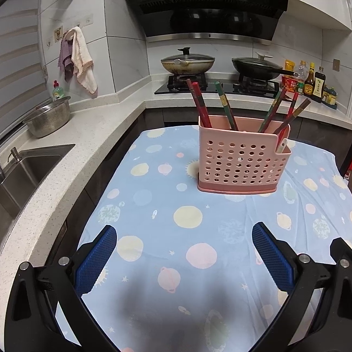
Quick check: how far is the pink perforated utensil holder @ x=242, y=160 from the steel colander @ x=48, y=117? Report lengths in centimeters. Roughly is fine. 75 centimeters.
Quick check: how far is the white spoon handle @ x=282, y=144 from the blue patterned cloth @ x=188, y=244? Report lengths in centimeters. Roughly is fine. 27 centimeters.
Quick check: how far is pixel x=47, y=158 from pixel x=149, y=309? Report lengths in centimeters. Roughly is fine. 54 centimeters.
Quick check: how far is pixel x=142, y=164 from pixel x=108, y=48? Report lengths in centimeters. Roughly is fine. 61 centimeters.
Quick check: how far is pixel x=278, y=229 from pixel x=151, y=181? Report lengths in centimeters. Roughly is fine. 29 centimeters.
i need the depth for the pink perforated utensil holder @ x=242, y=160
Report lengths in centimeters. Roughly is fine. 28 centimeters.
